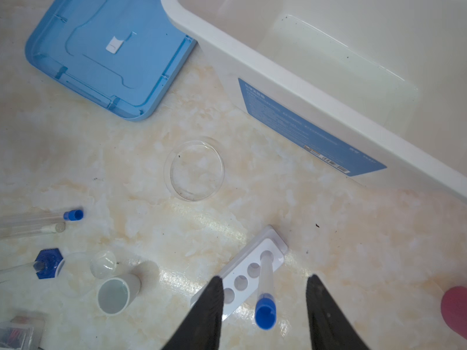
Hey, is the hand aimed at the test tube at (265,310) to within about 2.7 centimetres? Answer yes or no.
No
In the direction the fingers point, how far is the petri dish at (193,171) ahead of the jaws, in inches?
About 8.9 inches
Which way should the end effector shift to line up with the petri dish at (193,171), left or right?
Left
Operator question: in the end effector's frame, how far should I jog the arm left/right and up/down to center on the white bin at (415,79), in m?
Right 0.250 metres, up 0.075 metres
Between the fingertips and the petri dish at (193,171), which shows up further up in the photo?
The petri dish at (193,171)
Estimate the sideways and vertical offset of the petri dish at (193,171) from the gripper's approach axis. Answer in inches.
Left 4.3 inches, down 2.0 inches
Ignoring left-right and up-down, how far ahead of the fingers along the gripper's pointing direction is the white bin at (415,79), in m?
About 0.285 metres
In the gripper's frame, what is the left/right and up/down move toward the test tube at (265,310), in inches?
Right 0.1 inches, down 2.1 inches
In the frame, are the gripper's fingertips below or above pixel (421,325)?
Above
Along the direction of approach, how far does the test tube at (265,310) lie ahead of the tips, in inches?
About 0.8 inches
